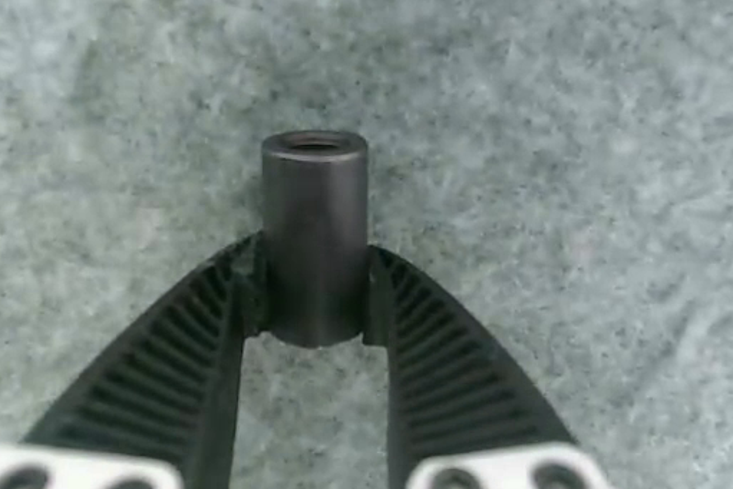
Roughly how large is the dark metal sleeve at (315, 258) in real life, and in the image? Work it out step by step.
Real size ≈ 3.8 cm
Edge pixels: (315, 131), (315, 346)
Size in the image = 346 − 131 = 215 px
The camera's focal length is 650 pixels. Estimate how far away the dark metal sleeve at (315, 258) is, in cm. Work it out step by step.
Distance from the camera = focal length × real size ÷ size in the image = 650 × 3.8 ÷ 215 = 11.5 cm
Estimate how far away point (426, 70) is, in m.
0.12
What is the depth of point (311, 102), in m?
0.13
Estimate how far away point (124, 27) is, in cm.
12.5
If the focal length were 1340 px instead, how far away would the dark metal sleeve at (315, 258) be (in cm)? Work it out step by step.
Distance from the camera = focal length × real size ÷ size in the image = 1340 × 3.8 ÷ 215 = 23.7 cm
